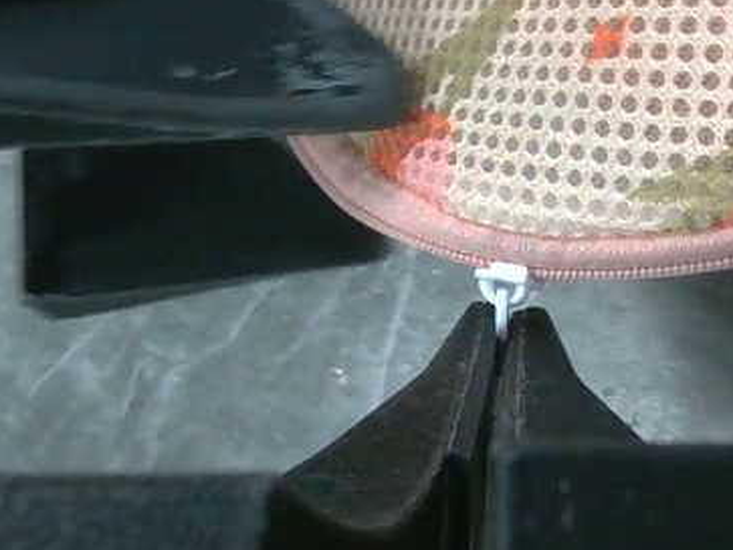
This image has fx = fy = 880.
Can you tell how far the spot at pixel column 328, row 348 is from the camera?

8.9 inches.

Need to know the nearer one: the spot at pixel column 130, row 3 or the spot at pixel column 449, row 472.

The spot at pixel column 449, row 472.

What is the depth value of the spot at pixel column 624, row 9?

4.4 inches.

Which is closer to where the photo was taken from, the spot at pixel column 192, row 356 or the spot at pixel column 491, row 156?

The spot at pixel column 491, row 156.

